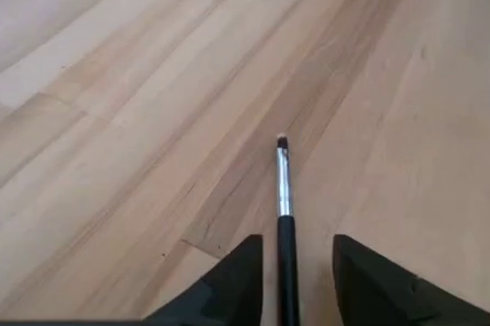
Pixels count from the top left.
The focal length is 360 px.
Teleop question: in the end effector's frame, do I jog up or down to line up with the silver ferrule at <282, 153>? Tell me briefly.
You'd move up.
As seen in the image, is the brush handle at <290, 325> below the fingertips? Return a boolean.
True.
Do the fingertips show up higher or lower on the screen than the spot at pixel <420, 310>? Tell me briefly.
The fingertips are higher in the picture.
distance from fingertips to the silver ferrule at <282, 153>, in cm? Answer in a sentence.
The gap from the gripper tips to the silver ferrule at <282, 153> is around 4.4 cm.
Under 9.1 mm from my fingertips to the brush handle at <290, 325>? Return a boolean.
False
